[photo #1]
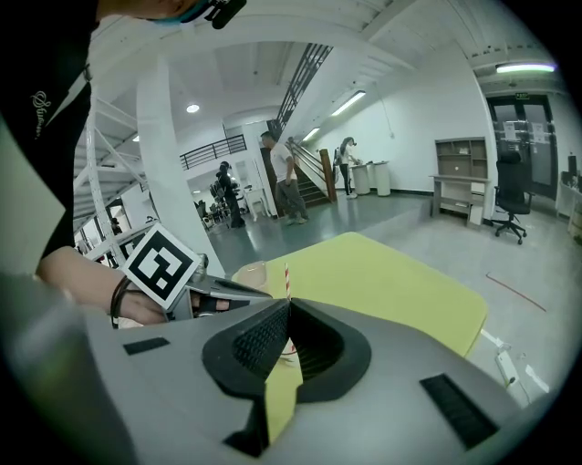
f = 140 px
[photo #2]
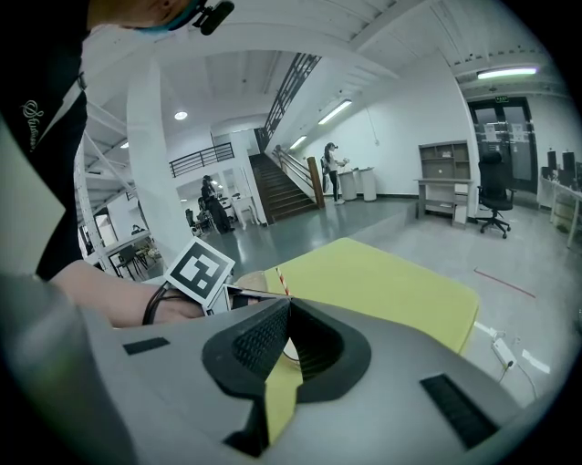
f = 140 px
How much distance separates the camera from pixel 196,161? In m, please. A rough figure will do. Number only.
5.1

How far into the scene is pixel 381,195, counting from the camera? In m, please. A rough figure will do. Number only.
3.0

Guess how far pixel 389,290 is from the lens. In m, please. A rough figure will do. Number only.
0.3

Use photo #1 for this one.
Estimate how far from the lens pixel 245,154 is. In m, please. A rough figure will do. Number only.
5.6

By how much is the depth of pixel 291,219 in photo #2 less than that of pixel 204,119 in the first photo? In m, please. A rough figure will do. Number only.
1.4

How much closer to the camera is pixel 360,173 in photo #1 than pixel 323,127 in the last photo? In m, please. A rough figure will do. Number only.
0.6

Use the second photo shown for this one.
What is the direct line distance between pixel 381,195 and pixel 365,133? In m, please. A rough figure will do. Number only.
1.5

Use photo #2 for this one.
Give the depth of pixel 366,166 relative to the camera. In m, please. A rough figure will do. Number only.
3.0

